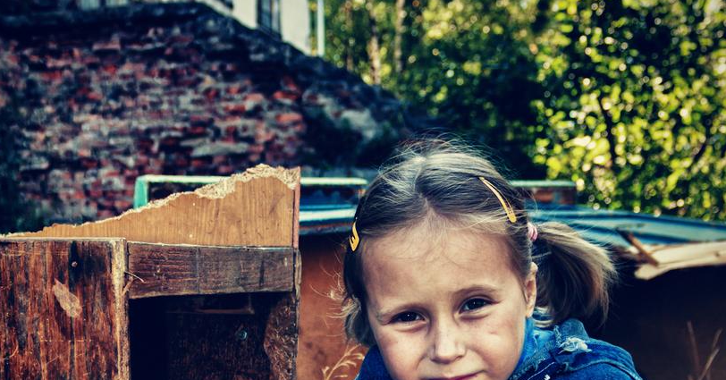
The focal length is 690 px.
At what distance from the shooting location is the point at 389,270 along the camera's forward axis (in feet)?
4.92

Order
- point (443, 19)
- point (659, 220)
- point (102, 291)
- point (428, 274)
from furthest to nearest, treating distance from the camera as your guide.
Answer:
1. point (443, 19)
2. point (659, 220)
3. point (428, 274)
4. point (102, 291)

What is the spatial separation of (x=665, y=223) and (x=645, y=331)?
28.5 inches

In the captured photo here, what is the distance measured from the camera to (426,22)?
60.8 ft

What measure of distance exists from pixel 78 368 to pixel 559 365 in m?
0.95

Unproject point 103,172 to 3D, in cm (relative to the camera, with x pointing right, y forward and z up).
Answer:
(-209, 546, 14)

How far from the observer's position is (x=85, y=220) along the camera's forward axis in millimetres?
5475

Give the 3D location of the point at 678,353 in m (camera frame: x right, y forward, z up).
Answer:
(1.56, 3.50, -0.81)

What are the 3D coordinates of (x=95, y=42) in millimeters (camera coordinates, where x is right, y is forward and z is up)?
(-2111, 5325, 1162)

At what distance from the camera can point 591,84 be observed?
6129 millimetres

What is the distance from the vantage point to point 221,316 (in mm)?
1708

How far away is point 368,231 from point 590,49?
5174 millimetres

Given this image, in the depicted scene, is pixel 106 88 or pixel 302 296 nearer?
pixel 302 296

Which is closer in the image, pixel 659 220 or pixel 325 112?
pixel 659 220

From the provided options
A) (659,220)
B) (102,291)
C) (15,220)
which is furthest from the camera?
(15,220)

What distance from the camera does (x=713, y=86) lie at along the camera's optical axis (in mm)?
6144

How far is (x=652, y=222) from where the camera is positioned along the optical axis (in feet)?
12.9

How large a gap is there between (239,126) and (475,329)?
4133 millimetres

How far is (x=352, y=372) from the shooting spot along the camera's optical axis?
258 cm

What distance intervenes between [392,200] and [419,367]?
370 millimetres

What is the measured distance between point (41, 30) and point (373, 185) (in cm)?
464

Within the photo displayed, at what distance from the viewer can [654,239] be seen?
3315mm

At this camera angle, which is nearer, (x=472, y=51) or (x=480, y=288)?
(x=480, y=288)
